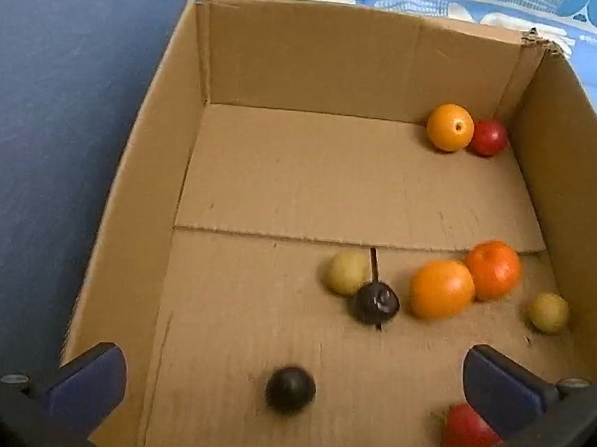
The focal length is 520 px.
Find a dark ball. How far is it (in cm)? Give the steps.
Location: (290, 389)
Edge pixels: (272, 374), (306, 407)
Size in pixels = √((306 - 272)² + (407 - 374)²) = 47 px
Real size ≈ 2.5 cm
Distance from the camera = focal length · real size / size in pixels = 520 · 2.5 / 47 = 27.7 cm
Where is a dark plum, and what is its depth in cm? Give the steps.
Location: (377, 303)
Edge pixels: (359, 321), (391, 288)
Size in pixels = √((391 - 359)² + (321 - 288)²) = 46 px
Real size ≈ 2.8 cm
Distance from the camera = focal length · real size / size in pixels = 520 · 2.8 / 46 = 31.7 cm
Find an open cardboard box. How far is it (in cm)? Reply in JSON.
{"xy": [131, 211], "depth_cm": 25.4}
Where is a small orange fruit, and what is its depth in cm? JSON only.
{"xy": [451, 128], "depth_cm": 39.3}
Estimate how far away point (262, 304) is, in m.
0.319
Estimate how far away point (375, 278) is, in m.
0.342
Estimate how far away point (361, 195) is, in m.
0.379
